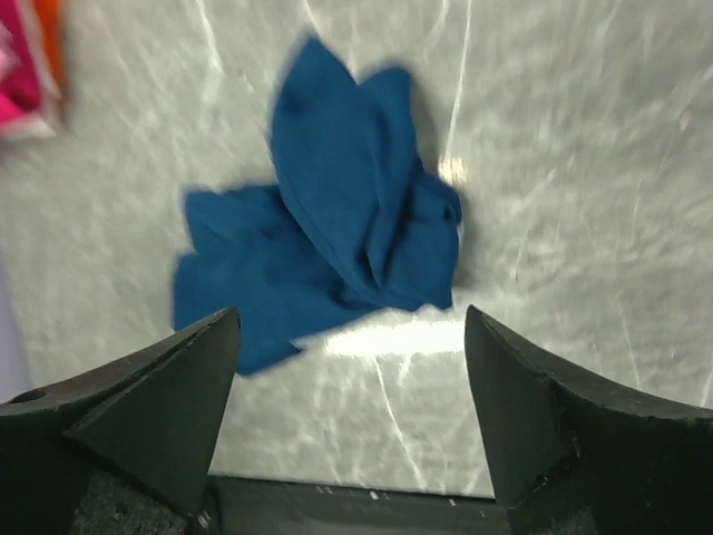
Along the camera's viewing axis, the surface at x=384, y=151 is 329 mm out.
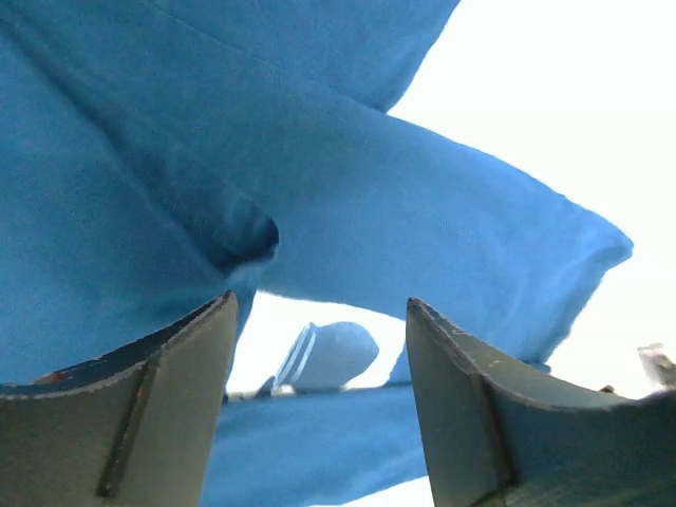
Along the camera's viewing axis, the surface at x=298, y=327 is 236 mm out.
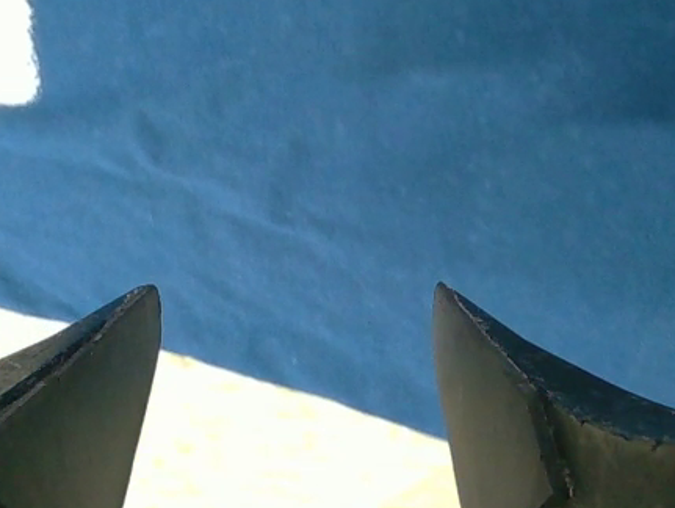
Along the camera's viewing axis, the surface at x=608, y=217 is 201 mm out.
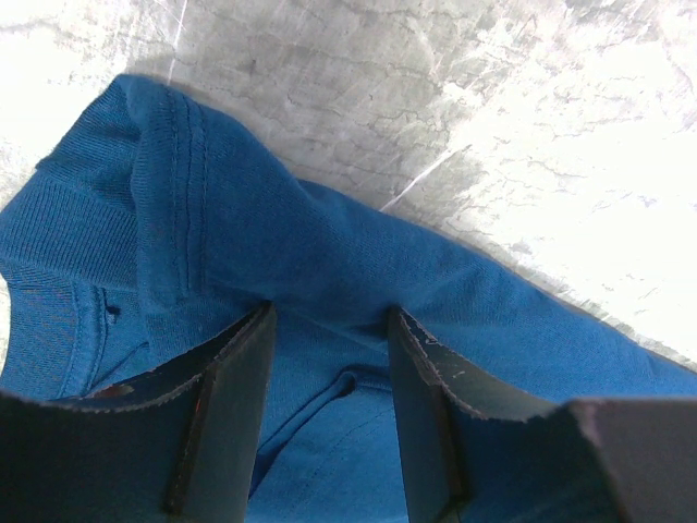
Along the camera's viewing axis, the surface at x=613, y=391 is 198 mm out.
